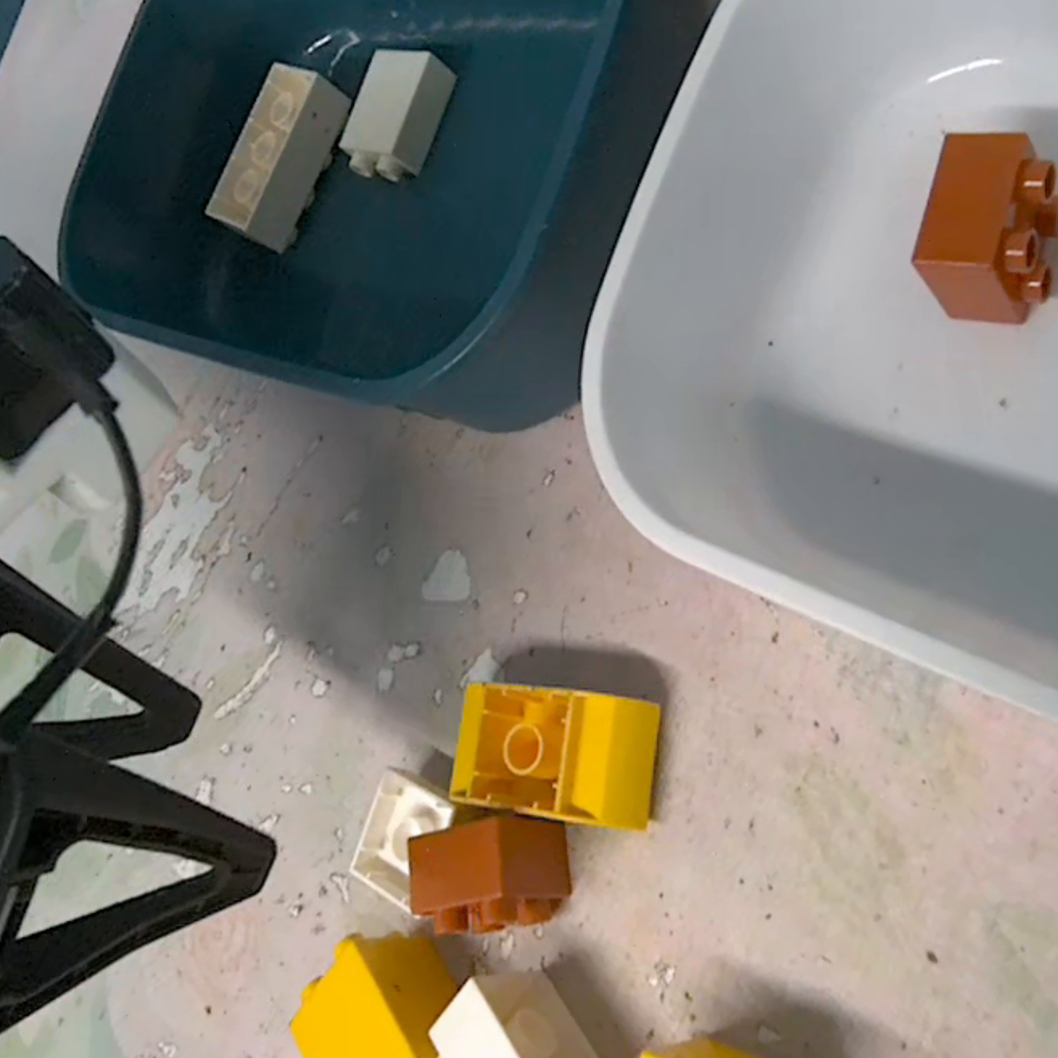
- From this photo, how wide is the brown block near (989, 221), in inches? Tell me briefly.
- Just about 1.1 inches.
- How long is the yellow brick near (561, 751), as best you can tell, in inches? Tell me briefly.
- Roughly 2.2 inches.
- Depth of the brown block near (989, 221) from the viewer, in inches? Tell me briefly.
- I'd say 9.7 inches.
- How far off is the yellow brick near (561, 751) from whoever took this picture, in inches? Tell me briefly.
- 11.6 inches, roughly.
